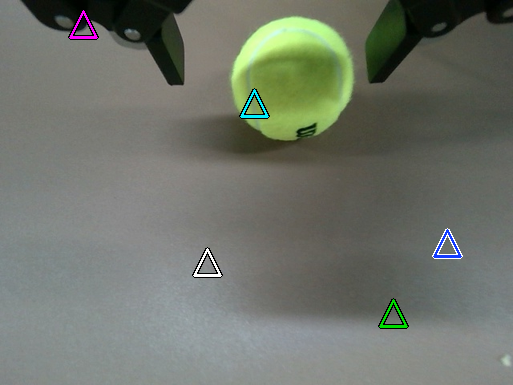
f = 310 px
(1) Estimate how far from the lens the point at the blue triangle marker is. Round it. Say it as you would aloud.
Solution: Seven inches.
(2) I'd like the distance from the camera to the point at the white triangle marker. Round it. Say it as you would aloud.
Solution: Seven inches.
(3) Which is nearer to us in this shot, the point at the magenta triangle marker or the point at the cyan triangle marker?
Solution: The point at the magenta triangle marker.
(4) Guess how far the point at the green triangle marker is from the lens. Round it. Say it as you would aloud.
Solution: Six inches.
